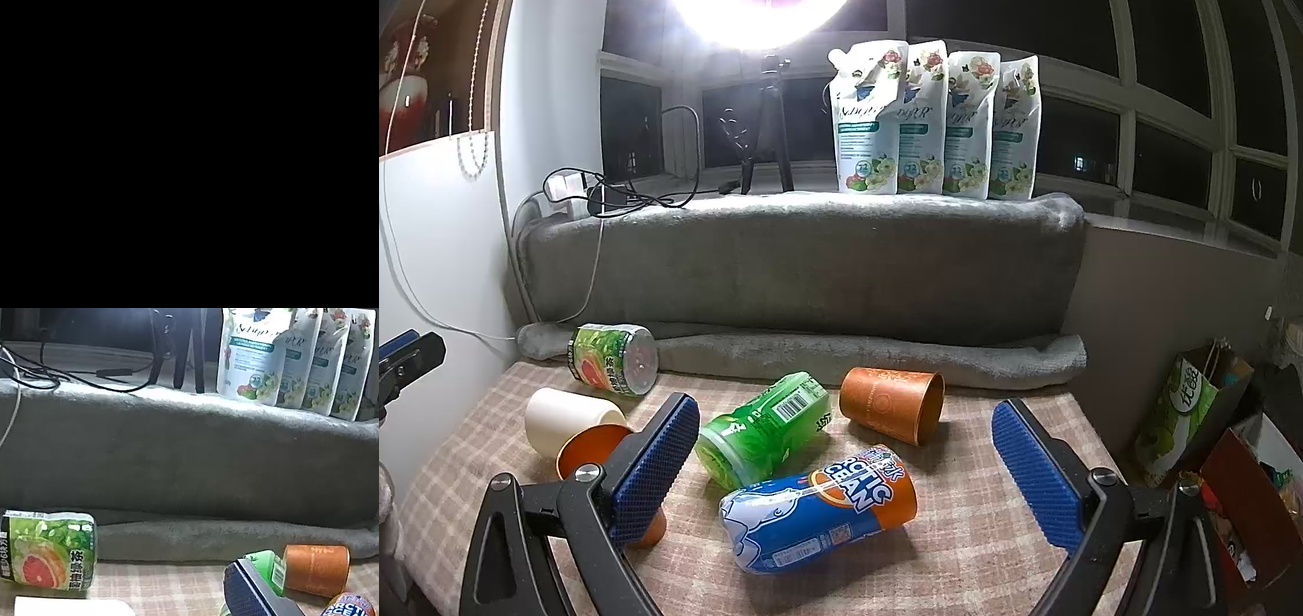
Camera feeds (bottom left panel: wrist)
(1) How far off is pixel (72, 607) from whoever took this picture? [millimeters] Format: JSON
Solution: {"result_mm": 247}
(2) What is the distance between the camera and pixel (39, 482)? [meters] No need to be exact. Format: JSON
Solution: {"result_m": 0.41}
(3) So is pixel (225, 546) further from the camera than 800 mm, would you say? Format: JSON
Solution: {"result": false}
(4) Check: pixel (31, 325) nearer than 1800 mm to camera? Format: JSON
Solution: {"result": true}
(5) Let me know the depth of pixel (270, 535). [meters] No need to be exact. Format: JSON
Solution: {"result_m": 0.48}
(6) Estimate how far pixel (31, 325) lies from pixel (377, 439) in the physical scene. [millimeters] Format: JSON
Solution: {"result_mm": 1056}
